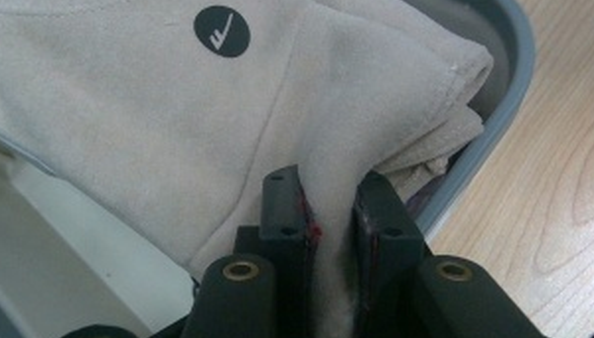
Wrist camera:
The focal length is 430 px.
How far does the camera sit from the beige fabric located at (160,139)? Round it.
12cm
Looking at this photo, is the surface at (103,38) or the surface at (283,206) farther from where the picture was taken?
the surface at (103,38)
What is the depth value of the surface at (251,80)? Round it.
12cm
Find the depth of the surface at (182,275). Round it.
22cm
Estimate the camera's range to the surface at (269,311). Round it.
6cm
